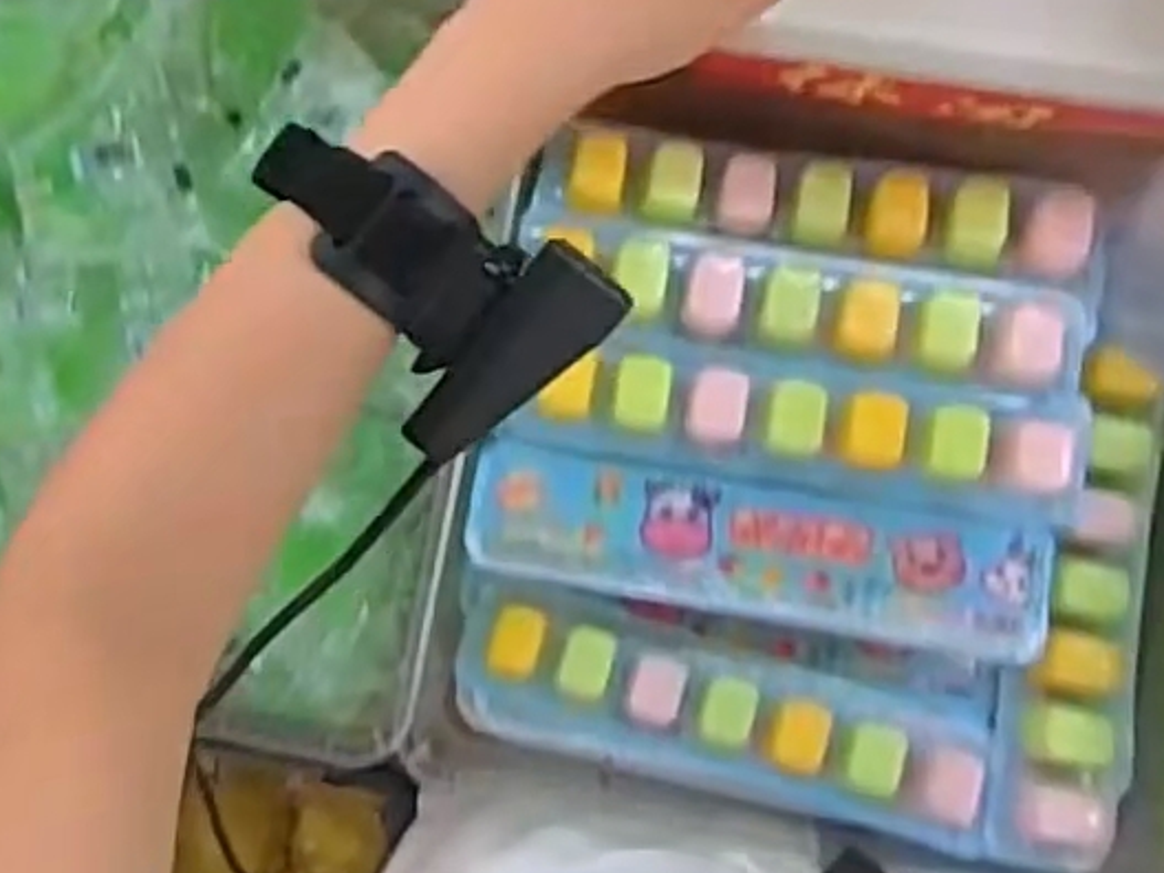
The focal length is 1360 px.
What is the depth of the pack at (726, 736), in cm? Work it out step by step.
Opposite edges: (455, 664), (987, 766)
True size ≈ 22.3 cm
Size in pixels = √((987 - 455)² + (766 - 664)²) = 542 px
Depth = focal length × true size / size in pixels = 1360 × 22.3 / 542 = 56.0 cm
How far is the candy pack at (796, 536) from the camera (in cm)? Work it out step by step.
Opposite edges: (468, 502), (1052, 600)
True size ≈ 23.6 cm
Size in pixels = √((1052 - 468)² + (600 - 502)²) = 592 px
Depth = focal length × true size / size in pixels = 1360 × 23.6 / 592 = 54.2 cm
